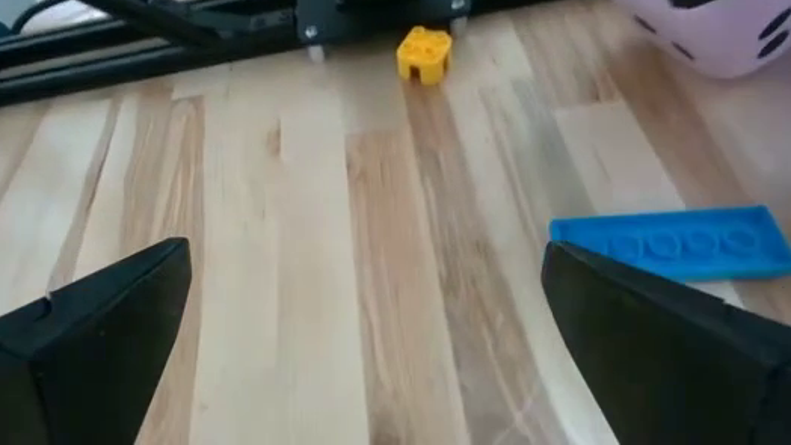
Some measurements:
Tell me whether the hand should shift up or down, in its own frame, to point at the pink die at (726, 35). Up.
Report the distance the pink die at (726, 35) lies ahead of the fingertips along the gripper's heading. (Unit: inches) 7.3 inches.
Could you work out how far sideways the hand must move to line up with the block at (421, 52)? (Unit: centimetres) Right 5.4 centimetres.
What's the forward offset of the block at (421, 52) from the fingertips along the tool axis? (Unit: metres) 0.245 metres.
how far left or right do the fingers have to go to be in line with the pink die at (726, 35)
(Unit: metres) Right 0.212 metres.
